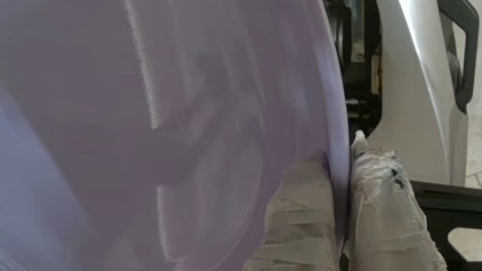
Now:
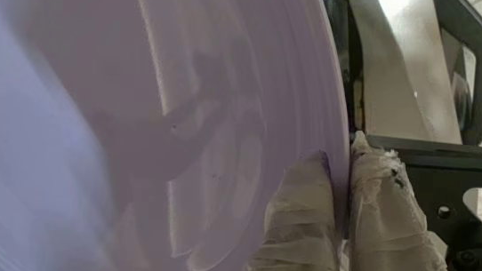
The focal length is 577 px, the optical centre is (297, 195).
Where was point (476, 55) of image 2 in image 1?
[465, 32]
